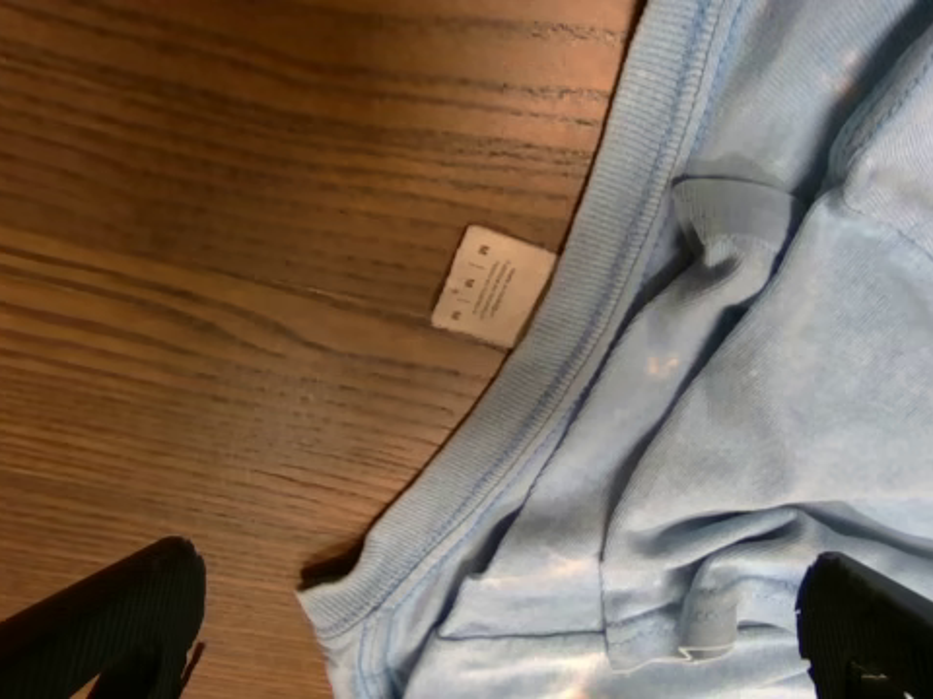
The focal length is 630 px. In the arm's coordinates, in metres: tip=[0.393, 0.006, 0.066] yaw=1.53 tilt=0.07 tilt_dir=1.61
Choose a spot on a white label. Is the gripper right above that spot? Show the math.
White label: at (500, 268)
Where the gripper would land: (483, 357)
Offset right in the image ~ 0.004 m
Offset up in the image ~ 0.023 m
Image right, in the arm's axes = (cos(yaw), sin(yaw)) = (cos(1.53), sin(1.53)) = (0.041, 0.999)
Image up, in the arm's axes = (-sin(yaw), cos(yaw)) = (-0.999, 0.041)
Move = offset right * image right + offset up * image up = 0.004 * (0.041, 0.999) + 0.023 * (-0.999, 0.041) = (-0.023, 0.005) m
New position = tip + move = (0.393, 0.006) + (-0.023, 0.005) = (0.370, 0.011) m
Length of the move = sqrt((-0.023)**2 + 0.005**2) = 0.024 m
Lined up (within 0.02 m)? 0.024 >= 0.02, so no
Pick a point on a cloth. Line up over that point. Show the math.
Cloth: at (811, 377)
Where the gripper would land: (483, 357)
Offset right in the image ~ 0.084 m
Offset up in the image ~ -0.005 m
Image right, in the arm's axes = (cos(yaw), sin(yaw)) = (cos(1.53), sin(1.53)) = (0.041, 0.999)
Image up, in the arm's axes = (-sin(yaw), cos(yaw)) = (-0.999, 0.041)
Move = offset right * image right + offset up * image up = 0.084 * (0.041, 0.999) + (-0.005) * (-0.999, 0.041) = (0.008, 0.084) m
New position = tip + move = (0.393, 0.006) + (0.008, 0.084) = (0.401, 0.090) m
Length of the move = sqrt(0.008**2 + 0.084**2) = 0.084 m
Lined up to begin with (within 0.02 m)? 0.084 >= 0.02, so no
